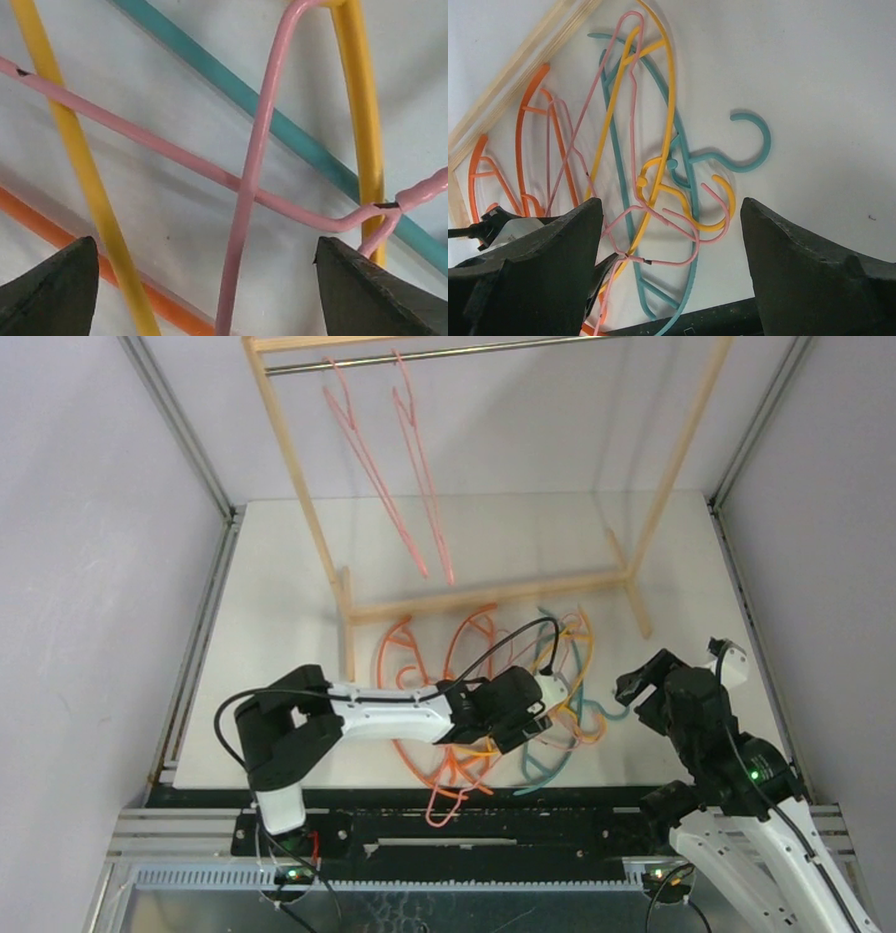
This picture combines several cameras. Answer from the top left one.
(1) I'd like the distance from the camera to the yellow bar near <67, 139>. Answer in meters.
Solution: about 0.171 meters
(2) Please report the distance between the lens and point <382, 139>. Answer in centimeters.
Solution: about 15.5 centimeters
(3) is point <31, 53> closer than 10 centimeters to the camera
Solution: no
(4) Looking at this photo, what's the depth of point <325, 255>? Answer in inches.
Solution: about 5.4 inches
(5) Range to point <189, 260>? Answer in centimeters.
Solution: about 17.5 centimeters
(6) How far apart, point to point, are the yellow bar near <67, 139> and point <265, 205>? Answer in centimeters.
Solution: about 7.2 centimeters
